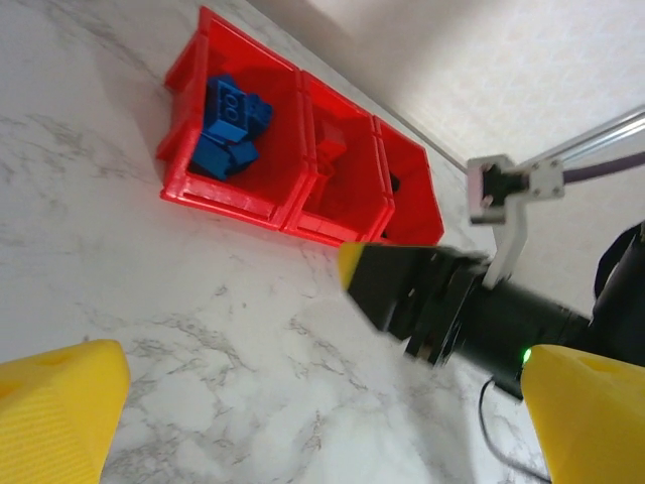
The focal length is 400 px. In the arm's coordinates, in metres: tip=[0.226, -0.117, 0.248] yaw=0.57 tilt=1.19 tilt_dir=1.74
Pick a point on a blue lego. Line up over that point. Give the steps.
Blue lego: at (225, 116)
Where the gripper would land: (66, 418)
Offset right in the picture ~ 0.044 m
Offset up in the picture ~ 0.256 m
Picture right, in the arm's axes = (cos(yaw), sin(yaw)) = (cos(0.57), sin(0.57)) = (0.842, 0.540)
Picture up, in the arm's axes = (-sin(yaw), cos(yaw)) = (-0.540, 0.842)
Move = offset right * picture right + offset up * picture up = 0.044 * (0.842, 0.540) + 0.256 * (-0.540, 0.842) = (-0.101, 0.239) m
Goal = tip + move = (0.226, -0.117) + (-0.101, 0.239) = (0.125, 0.122) m
Distance to move = sqrt((-0.101)**2 + 0.239**2) = 0.259 m
Already lined up (within 0.02 m)? 0.259 >= 0.02, so no
